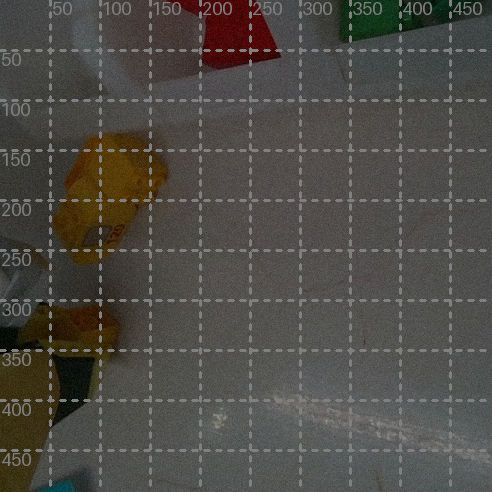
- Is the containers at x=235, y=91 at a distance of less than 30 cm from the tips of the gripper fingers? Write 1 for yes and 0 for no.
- 1
